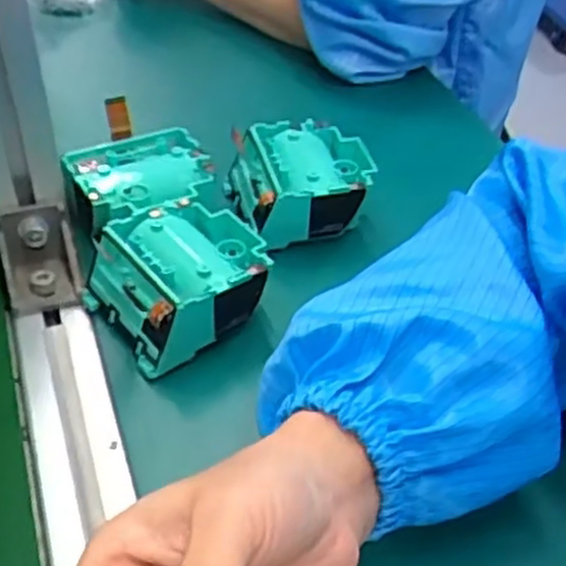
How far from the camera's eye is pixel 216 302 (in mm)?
375

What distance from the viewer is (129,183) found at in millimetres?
433

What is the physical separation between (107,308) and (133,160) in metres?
0.097

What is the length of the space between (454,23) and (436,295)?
370 millimetres

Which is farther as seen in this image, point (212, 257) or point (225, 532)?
point (212, 257)

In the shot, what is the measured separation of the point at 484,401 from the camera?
290 millimetres

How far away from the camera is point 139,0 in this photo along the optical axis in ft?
2.335

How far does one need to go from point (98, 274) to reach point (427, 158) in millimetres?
271

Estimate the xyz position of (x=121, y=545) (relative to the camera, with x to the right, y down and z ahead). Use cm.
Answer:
(-4.7, 7.7, 23.2)

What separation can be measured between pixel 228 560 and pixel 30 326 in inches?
9.29

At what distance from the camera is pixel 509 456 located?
0.971 feet

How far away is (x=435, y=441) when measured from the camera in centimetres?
28.2

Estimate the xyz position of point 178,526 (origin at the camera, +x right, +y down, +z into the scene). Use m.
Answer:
(-0.031, 0.072, 0.234)

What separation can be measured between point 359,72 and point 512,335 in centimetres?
35.1

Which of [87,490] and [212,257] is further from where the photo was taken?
[212,257]

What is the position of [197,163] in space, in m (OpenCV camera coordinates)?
(-0.048, -0.067, 0.450)

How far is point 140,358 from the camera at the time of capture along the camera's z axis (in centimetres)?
38.0

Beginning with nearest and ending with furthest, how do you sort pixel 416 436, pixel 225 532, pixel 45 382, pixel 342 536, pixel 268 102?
1. pixel 225 532
2. pixel 342 536
3. pixel 416 436
4. pixel 45 382
5. pixel 268 102

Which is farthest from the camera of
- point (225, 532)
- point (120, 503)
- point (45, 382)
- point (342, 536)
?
point (45, 382)

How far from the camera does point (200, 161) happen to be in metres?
0.450

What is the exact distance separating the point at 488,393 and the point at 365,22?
0.353m

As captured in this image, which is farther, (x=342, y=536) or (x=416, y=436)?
(x=416, y=436)

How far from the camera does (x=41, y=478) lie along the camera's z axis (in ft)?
1.128
